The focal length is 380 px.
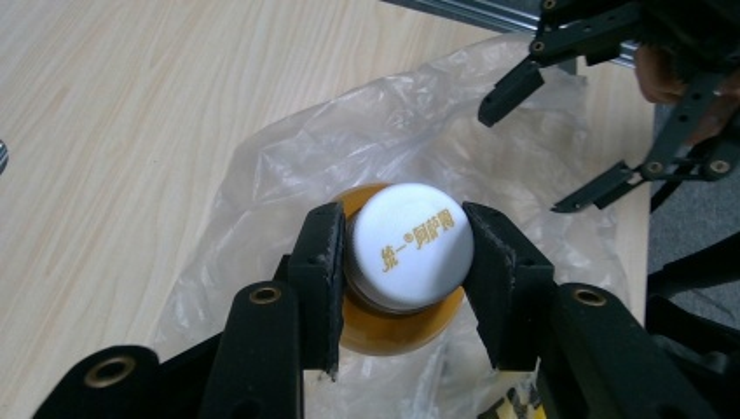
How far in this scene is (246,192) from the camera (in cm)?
25.8

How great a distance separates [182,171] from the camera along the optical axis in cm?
28.9

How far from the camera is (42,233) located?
270 mm

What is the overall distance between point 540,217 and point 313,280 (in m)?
0.22

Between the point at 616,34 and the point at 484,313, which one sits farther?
the point at 616,34

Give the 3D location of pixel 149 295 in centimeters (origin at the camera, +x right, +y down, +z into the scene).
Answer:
(-15.3, 6.0, 26.1)

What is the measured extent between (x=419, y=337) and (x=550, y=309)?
4.6cm

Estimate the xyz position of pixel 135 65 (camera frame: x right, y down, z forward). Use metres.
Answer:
(-0.197, -0.121, 0.315)

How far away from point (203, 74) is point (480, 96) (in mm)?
232

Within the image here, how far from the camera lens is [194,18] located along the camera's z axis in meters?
0.33

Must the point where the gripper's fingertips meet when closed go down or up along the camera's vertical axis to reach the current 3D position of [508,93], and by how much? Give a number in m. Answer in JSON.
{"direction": "up", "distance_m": 0.073}

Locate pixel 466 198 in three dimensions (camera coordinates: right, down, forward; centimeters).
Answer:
(6.7, -0.8, 26.3)

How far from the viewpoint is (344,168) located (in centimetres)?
26.9

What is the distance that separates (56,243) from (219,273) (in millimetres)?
121

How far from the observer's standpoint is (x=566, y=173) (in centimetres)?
30.2

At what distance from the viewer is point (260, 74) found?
31.9cm

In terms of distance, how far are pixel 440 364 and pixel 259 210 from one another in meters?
0.15

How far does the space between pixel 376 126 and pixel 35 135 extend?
0.26m

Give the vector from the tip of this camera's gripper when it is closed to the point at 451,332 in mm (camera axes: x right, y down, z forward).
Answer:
(39, 66, 113)

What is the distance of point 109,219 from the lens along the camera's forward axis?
0.903 ft

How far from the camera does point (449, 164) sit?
281mm

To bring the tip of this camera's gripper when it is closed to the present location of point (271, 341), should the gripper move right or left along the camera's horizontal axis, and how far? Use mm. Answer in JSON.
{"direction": "left", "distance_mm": 24}

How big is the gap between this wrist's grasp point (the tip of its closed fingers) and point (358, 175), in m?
0.16

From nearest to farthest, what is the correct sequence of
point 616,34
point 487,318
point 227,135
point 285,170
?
point 487,318, point 616,34, point 285,170, point 227,135

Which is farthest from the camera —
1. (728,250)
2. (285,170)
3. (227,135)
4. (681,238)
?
(681,238)

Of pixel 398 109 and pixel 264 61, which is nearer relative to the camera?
pixel 398 109

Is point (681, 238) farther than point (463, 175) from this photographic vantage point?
Yes
